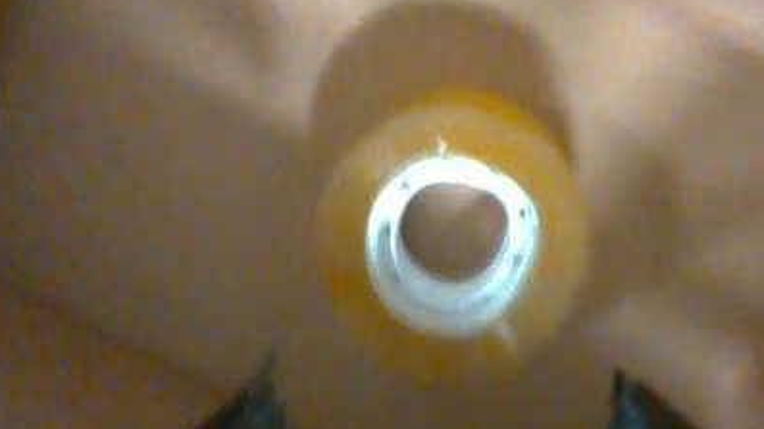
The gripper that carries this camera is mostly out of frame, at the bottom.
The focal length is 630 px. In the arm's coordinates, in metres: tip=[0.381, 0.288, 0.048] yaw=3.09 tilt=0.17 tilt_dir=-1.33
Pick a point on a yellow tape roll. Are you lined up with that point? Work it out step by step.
Yellow tape roll: at (449, 326)
Where the gripper would land: (461, 275)
Offset right in the image ≈ -0.002 m
Offset up in the image ≈ -0.011 m
Image right, in the arm's axes = (cos(yaw), sin(yaw)) = (cos(3.09), sin(3.09)) = (-0.999, 0.052)
Image up, in the arm's axes = (-sin(yaw), cos(yaw)) = (-0.052, -0.999)
Move = offset right × image right + offset up × image up = -0.002 × (-0.999, 0.052) + (-0.011) × (-0.052, -0.999) = (0.003, 0.011) m
Target = tip + move = (0.381, 0.288) + (0.003, 0.011) = (0.384, 0.299) m
Length of the move = √(0.003² + 0.011²) = 0.011 m
Lined up (within 0.02 m)? 0.011 < 0.02, so yes
